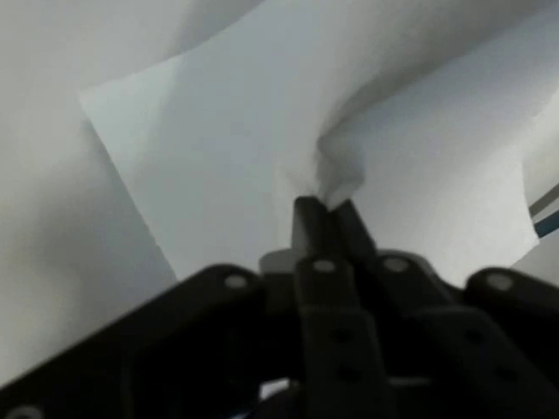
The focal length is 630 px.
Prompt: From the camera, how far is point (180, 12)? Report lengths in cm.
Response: ~27.2 centimetres

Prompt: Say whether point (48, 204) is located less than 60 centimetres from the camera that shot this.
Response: yes

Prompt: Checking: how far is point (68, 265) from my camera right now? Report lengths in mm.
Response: ~357 millimetres

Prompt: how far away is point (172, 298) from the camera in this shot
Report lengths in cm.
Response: ~11.4 centimetres

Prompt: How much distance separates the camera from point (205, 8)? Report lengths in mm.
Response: ~273 millimetres

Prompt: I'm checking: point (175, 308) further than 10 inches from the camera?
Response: no

